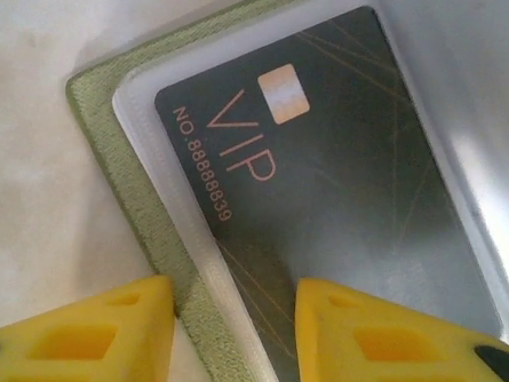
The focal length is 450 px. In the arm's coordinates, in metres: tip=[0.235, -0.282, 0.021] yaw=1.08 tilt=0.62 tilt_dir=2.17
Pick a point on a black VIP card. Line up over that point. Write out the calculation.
Black VIP card: at (319, 199)
Going straight down, the gripper lands at: (235, 299)
Gap right in the picture: about 0.017 m
Gap up in the picture: about 0.021 m
Picture right, in the arm's axes = (cos(yaw), sin(yaw)) = (cos(1.08), sin(1.08)) = (0.471, 0.882)
Picture up, in the arm's axes = (-sin(yaw), cos(yaw)) = (-0.882, 0.471)
Move = gap right * picture right + gap up * picture up = 0.017 * (0.471, 0.882) + 0.021 * (-0.882, 0.471) = (-0.011, 0.025) m
Goal = tip + move = (0.235, -0.282) + (-0.011, 0.025) = (0.224, -0.257) m
Distance to move = sqrt((-0.011)^2 + 0.025^2) = 0.027 m
Already lined up (within 0.02 m)? 0.027 >= 0.02, so no
